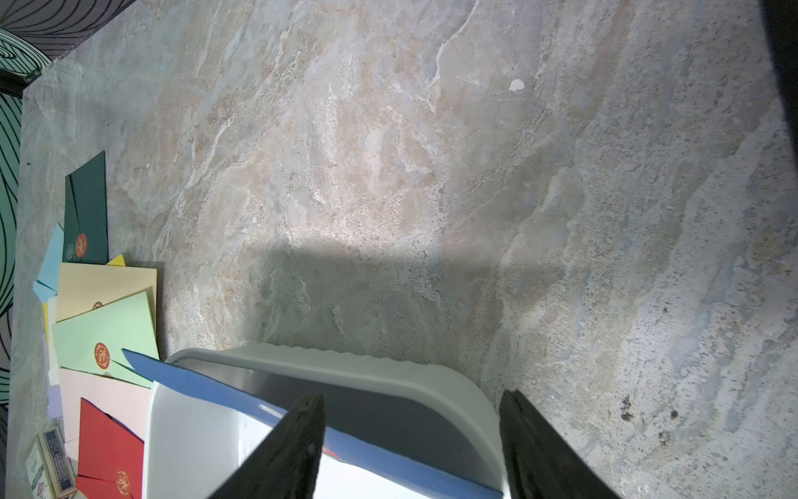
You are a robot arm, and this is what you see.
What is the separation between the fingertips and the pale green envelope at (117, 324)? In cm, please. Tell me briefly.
39.2 cm away.
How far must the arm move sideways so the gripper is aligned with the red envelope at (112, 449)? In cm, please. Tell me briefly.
Roughly 33.6 cm left.
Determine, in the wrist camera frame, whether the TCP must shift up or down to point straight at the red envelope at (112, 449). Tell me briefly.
I'd say down.
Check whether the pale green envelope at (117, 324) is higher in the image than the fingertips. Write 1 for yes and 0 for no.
1.
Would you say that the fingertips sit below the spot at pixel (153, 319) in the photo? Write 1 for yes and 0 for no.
1.
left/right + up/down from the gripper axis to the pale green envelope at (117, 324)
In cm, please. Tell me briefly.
Move 32.6 cm left and 12.5 cm down.
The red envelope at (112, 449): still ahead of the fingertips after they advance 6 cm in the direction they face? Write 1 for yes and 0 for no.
1
